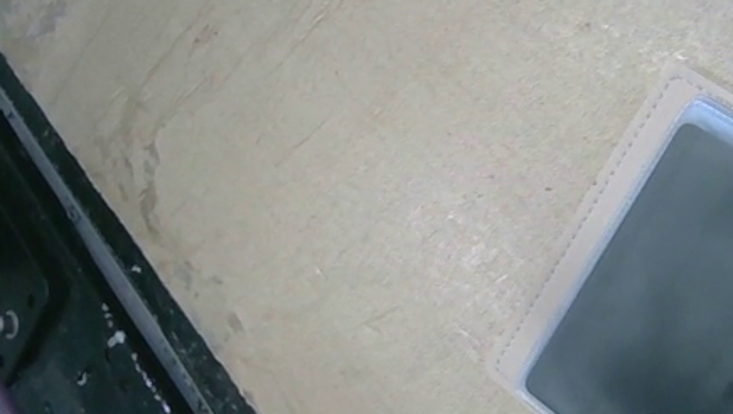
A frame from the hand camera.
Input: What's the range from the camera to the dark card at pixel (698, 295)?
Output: 171 millimeters.
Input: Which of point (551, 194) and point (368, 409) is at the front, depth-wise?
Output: The closer one is point (551, 194).
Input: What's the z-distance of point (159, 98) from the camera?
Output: About 338 millimeters from the camera.
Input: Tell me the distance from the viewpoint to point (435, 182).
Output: Around 240 millimeters.
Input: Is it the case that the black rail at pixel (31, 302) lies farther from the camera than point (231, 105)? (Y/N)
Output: Y
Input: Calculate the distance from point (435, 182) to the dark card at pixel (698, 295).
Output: Just about 96 millimeters.
